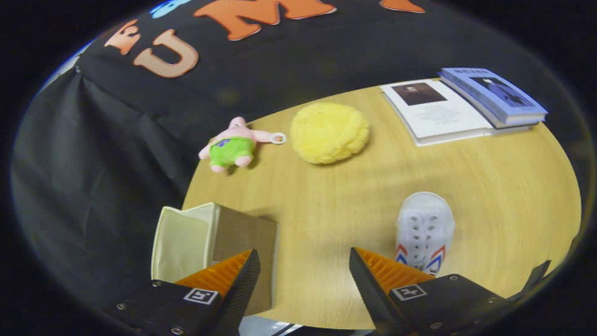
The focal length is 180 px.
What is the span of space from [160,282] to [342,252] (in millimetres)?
286

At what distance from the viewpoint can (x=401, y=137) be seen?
366 millimetres

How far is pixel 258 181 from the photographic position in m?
0.47

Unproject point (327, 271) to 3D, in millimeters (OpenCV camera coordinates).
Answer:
(54, 179, 280)

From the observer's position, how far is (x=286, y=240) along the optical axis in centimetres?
35.0

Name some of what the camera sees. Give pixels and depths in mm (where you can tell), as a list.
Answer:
- white shoe [424, 230]
- storage box [211, 240]: 215 mm
- white booklet [434, 111]
- yellow fluffy round cushion [330, 132]
- wooden table [333, 213]: 341 mm
- blue book [493, 96]

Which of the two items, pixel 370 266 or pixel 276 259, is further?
pixel 276 259

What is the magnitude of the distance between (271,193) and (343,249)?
220 millimetres

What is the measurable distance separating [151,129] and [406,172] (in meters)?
0.97

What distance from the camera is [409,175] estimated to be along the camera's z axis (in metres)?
0.31

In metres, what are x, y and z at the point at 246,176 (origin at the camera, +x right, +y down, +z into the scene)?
(-0.146, 0.022, 0.504)

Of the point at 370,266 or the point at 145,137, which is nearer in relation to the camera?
the point at 370,266

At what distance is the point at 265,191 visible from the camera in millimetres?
447

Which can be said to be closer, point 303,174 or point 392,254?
point 392,254

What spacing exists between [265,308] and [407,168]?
1.274 ft

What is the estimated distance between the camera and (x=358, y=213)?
31.8cm

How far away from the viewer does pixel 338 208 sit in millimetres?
342

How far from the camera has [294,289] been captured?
283 millimetres
